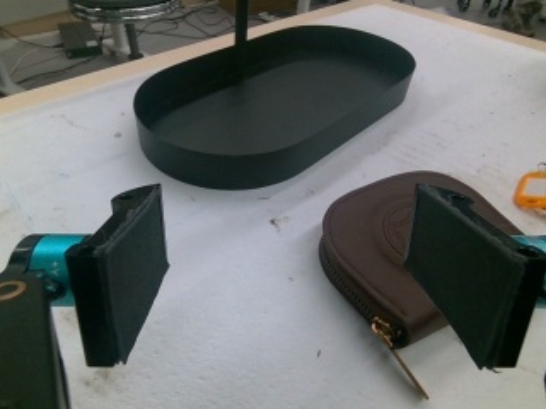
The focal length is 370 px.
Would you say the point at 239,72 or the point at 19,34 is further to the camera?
the point at 19,34

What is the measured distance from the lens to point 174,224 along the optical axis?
23.2cm

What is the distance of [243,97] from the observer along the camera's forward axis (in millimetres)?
354

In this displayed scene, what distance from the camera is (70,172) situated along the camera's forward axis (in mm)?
262

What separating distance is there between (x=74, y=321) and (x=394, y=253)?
16.6cm

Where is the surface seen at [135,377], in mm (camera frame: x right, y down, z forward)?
(-62, 78, 163)

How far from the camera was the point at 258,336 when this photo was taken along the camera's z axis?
0.182 m

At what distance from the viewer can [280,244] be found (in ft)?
0.745

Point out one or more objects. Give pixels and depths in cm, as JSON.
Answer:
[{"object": "pouch", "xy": [369, 237], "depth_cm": 20.0}]

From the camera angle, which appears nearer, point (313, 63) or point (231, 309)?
point (231, 309)

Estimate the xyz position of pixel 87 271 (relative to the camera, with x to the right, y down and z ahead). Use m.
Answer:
(-0.036, 0.013, 0.069)

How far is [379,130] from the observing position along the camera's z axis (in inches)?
12.97

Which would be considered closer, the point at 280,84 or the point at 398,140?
the point at 398,140

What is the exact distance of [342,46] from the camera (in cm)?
43.3

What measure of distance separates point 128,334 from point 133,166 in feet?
0.700

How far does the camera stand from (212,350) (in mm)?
176

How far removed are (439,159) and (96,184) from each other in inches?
10.35

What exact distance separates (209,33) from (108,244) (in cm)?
241.3
